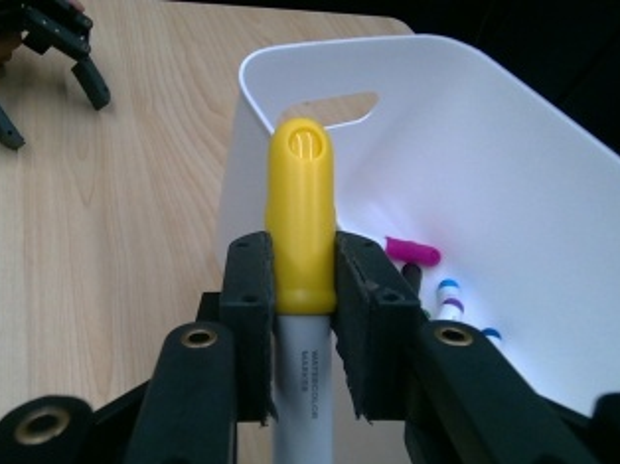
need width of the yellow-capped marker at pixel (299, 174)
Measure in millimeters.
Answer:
18 millimeters.
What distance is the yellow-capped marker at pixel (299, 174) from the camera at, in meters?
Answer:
0.114 meters.
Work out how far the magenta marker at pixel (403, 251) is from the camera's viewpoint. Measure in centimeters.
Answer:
32.9 centimeters.
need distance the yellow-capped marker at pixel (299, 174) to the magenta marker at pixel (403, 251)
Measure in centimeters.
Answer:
23.9 centimeters.
